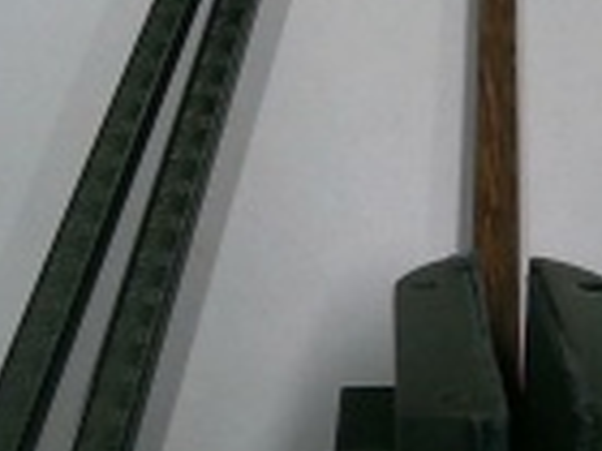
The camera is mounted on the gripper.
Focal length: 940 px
measured depth of the brown chopstick near column 496, row 23 (centimeters): 13.9
pixel column 126, row 204 depth value (centimeters): 12.6
pixel column 440, row 27 or pixel column 591, row 418 nearer camera: pixel column 591, row 418
distance camera to pixel column 285, row 62 (centimeters): 13.7
